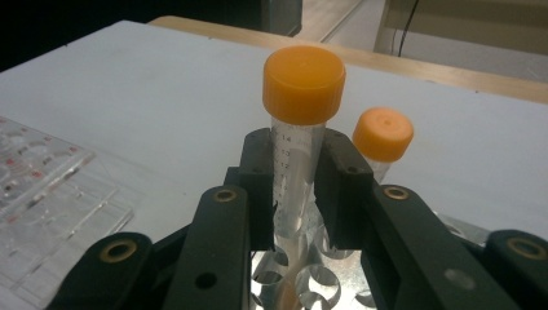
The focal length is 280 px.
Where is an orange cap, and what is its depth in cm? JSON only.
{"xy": [304, 83], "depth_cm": 5.7}
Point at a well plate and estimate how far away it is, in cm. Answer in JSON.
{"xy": [44, 187], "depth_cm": 15.6}
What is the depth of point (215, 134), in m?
0.294
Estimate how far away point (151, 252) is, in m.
0.060
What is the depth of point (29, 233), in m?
0.189
